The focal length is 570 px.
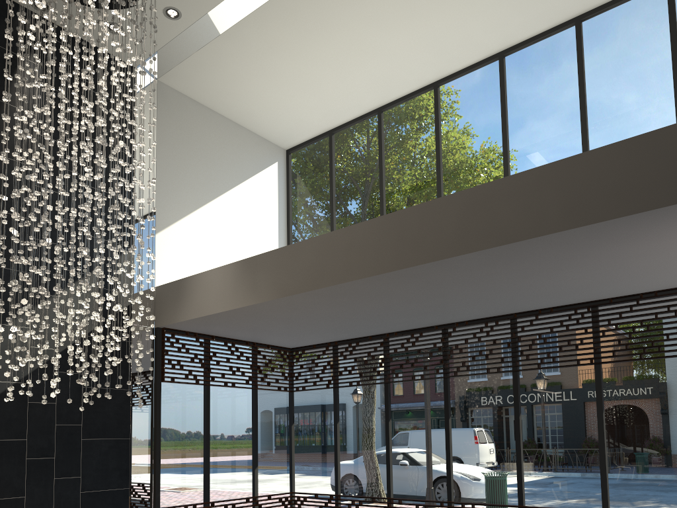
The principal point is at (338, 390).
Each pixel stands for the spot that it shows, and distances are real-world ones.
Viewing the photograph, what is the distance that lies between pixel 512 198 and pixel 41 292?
359cm

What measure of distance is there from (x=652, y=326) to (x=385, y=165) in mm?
4050

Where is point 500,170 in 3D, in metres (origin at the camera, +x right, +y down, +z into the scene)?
(1.89, -2.57, 6.64)

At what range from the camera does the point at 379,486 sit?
24.5ft

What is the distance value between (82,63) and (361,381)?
4899 millimetres

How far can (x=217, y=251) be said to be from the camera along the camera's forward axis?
7.67m

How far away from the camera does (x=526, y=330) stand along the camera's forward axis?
6.26 m

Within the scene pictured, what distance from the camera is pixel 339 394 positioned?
26.2 feet

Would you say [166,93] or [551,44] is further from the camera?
[166,93]

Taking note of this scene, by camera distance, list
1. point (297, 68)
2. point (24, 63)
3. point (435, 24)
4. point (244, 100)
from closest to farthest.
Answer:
1. point (24, 63)
2. point (435, 24)
3. point (297, 68)
4. point (244, 100)

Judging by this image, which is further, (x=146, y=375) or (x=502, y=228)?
(x=146, y=375)

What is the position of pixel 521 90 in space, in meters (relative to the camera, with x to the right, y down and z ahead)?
(2.10, -3.44, 6.54)

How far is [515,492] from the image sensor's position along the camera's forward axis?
249 inches

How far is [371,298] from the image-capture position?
5.60 metres

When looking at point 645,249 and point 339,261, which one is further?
point 339,261

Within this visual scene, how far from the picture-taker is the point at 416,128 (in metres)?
7.41

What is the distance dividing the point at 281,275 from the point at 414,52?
3407 millimetres

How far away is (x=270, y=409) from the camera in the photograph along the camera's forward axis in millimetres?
8249

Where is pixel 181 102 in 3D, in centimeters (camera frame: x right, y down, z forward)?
(-203, -374, 738)

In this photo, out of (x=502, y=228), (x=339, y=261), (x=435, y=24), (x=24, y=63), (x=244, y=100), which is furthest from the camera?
(x=244, y=100)

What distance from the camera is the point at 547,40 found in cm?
638

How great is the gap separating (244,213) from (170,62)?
203 cm

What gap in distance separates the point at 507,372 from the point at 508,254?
92.8 inches
